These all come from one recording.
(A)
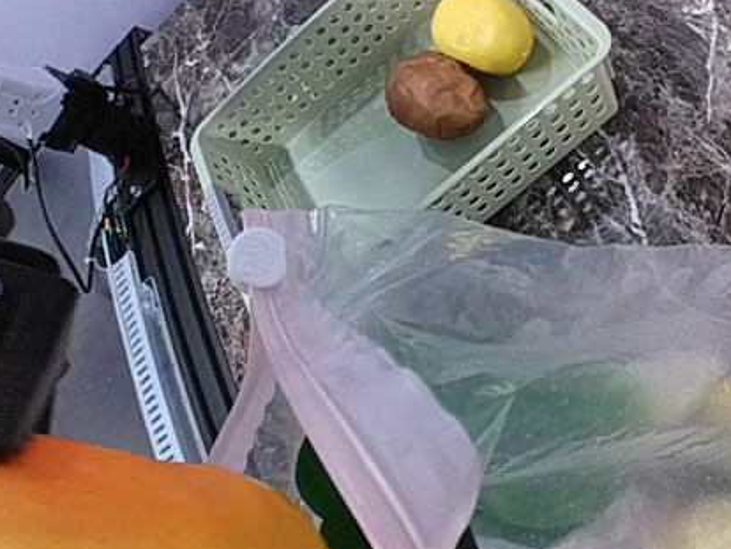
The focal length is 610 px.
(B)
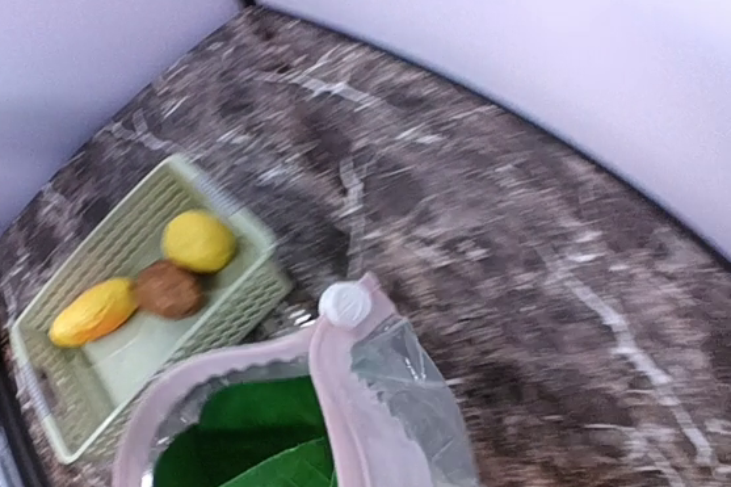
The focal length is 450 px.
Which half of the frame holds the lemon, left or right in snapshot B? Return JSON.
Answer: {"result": "left"}
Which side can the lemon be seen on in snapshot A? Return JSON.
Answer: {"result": "right"}
